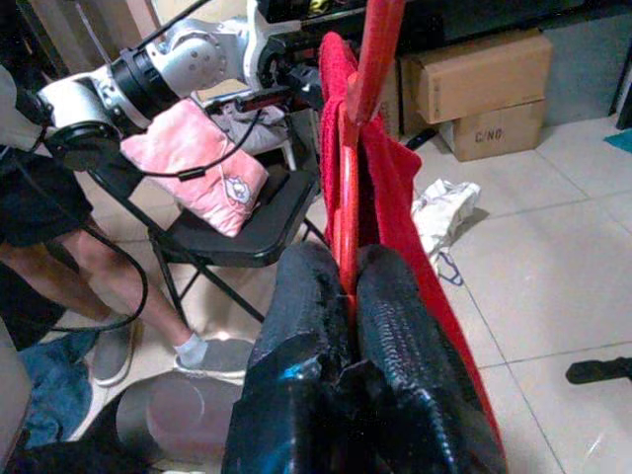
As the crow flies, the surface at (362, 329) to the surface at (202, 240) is 98.3 centimetres.
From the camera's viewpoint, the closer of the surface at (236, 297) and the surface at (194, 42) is the surface at (194, 42).
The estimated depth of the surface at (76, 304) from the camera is 107.1 centimetres.
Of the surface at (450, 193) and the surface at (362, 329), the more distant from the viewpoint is the surface at (450, 193).
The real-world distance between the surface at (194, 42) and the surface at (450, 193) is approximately 106.0 centimetres.
